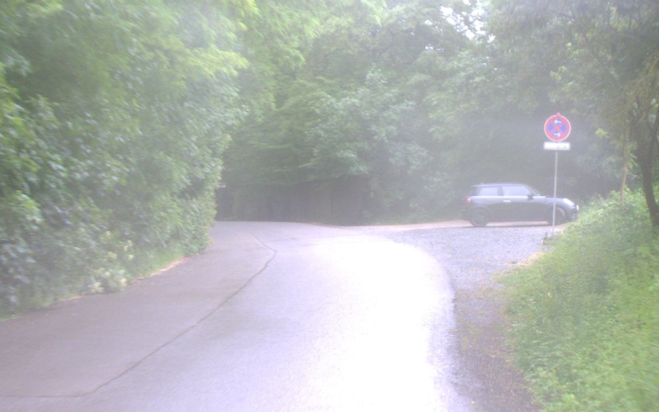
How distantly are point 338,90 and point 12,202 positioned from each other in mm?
52086

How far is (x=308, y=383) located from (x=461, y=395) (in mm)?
1322

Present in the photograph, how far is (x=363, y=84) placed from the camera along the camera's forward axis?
237ft

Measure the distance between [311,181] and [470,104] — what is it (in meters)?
15.8

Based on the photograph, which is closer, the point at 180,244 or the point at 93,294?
the point at 93,294

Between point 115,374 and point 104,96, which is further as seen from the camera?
point 104,96

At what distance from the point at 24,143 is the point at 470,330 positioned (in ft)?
18.7

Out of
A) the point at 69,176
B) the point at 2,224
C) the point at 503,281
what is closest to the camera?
the point at 2,224

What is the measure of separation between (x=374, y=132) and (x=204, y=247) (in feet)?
87.2

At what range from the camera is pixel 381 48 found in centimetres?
7372

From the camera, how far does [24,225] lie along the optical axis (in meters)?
19.8

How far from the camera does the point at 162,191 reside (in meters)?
32.1

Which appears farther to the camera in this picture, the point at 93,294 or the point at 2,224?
the point at 93,294

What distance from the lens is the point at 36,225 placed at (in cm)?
1976

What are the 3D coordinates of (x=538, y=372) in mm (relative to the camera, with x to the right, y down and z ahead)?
(2154, 1702, 17626)

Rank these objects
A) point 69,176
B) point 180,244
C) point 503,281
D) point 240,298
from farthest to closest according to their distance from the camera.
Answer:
point 180,244 > point 503,281 > point 240,298 > point 69,176

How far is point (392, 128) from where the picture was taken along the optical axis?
220 feet

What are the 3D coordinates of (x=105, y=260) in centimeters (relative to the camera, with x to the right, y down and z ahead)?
(-352, 85, 2669)

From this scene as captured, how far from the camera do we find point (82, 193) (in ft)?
86.8

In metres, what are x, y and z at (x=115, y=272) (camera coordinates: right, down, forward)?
(-3.35, 1.04, 26.70)

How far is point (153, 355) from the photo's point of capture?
55.5 ft

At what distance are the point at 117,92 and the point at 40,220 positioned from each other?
4.74 meters

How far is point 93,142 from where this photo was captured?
2325cm
